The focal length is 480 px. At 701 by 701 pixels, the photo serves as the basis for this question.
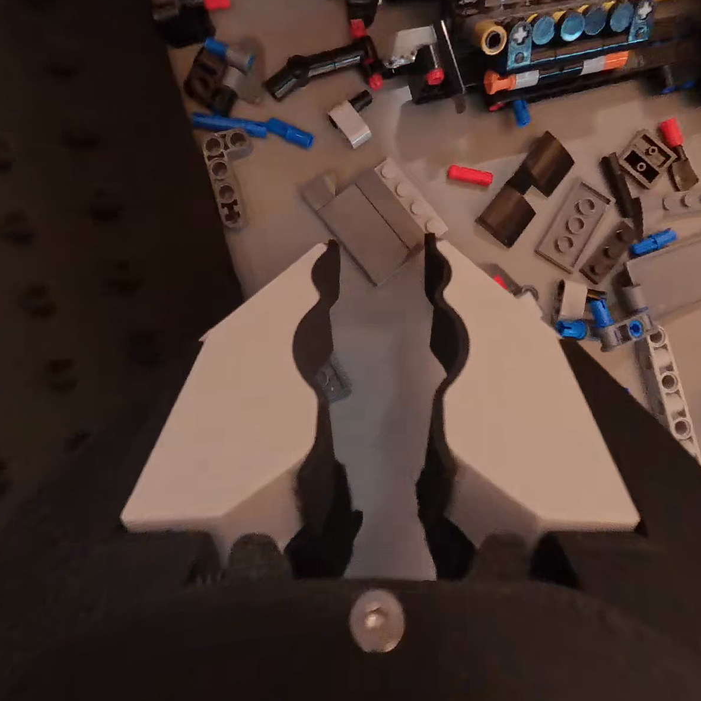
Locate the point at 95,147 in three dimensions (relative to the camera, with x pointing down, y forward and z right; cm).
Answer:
(-6.1, 13.7, -7.3)

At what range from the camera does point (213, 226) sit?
0.484 feet

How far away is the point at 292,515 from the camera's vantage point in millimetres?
75

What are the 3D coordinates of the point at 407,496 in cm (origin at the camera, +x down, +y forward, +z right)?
(4.6, 16.7, 2.0)

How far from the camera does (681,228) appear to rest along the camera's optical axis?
0.16 metres

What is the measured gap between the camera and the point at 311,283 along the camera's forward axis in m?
0.11

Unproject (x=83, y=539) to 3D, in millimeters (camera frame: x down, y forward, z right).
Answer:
(22, 67, -33)

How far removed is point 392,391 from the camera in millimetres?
164

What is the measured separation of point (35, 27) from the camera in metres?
0.13

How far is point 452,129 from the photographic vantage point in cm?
15.8

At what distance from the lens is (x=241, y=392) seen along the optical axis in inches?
3.34

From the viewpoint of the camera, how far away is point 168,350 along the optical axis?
0.14 meters
